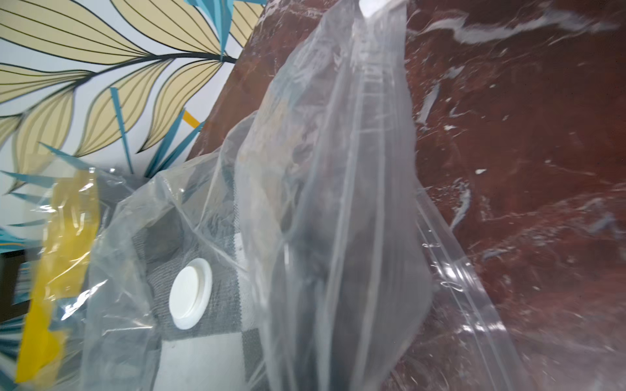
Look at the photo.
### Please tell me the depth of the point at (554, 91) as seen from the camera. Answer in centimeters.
14.3

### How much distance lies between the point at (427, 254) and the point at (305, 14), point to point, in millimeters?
323

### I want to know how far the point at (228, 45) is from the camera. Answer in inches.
16.2

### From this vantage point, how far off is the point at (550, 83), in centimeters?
14.5

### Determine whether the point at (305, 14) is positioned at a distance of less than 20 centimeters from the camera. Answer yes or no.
No.

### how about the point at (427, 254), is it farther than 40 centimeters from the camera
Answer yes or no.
No.

